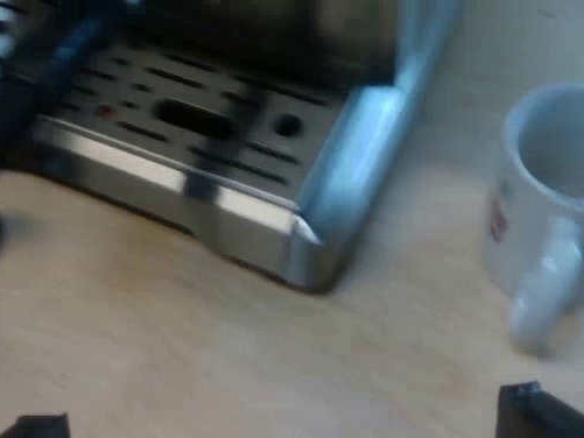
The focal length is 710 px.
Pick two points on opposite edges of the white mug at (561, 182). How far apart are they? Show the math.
Actual size ≈ 14.1 cm
Edges: (548, 336), (570, 84)
Apparent size = √((570 - 548)² + (336 - 84)²) = 253 px
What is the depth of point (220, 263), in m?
0.45
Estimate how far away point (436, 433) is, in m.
0.39
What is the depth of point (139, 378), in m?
0.42
